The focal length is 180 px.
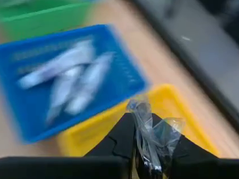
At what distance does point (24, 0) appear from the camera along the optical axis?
0.932 ft

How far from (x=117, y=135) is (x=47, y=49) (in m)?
0.19

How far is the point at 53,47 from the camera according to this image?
0.23m

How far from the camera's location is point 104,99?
26.5 centimetres

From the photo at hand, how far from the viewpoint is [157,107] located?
256 millimetres

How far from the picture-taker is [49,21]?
260mm

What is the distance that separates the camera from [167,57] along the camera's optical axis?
349mm

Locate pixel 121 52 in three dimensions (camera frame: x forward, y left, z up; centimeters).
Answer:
(25.2, -0.3, 5.1)

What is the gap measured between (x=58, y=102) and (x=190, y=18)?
1.66 meters

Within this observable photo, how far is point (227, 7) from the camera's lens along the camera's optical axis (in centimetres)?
151.1

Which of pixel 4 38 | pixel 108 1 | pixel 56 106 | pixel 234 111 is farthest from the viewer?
pixel 108 1

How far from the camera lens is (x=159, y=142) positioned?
0.07 meters

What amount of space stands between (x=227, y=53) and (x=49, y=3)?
156.1cm

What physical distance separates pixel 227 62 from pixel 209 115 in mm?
1356

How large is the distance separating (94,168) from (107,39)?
0.25m

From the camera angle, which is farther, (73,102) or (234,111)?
(234,111)

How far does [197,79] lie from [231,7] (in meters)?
1.55

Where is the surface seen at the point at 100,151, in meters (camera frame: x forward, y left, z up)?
(0.063, 0.006, -0.021)

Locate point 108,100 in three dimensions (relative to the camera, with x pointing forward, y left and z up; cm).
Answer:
(26.5, 1.6, -1.6)

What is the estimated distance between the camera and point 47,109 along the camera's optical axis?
236 millimetres

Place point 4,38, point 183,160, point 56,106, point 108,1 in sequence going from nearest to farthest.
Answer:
point 183,160 → point 56,106 → point 4,38 → point 108,1

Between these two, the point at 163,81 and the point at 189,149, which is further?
the point at 163,81

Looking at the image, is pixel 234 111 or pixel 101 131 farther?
pixel 234 111
